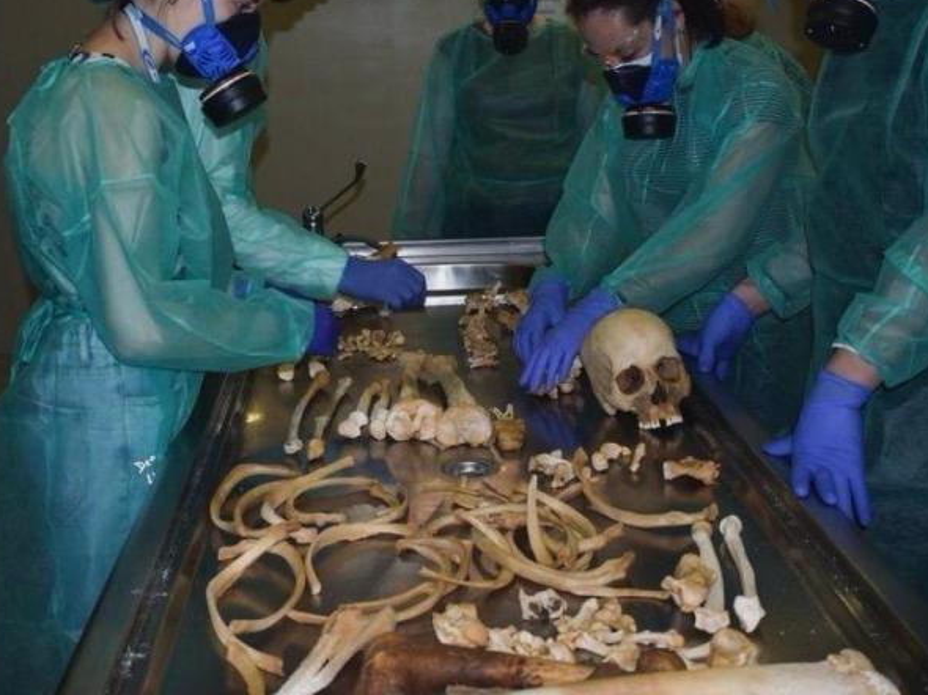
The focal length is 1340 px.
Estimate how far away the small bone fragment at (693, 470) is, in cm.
198.3
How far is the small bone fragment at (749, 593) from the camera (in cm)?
158.0
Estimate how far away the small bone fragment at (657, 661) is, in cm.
142.2
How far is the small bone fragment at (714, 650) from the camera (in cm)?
142.9
